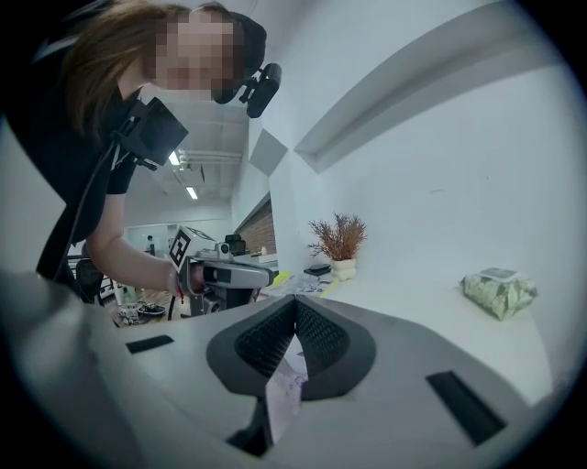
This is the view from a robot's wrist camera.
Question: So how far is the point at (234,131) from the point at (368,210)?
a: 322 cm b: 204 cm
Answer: a

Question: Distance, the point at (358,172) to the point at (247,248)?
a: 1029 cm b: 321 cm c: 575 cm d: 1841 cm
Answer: b

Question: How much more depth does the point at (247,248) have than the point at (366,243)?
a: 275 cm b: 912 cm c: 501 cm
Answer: a

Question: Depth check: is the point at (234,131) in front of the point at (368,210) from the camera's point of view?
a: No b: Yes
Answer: a

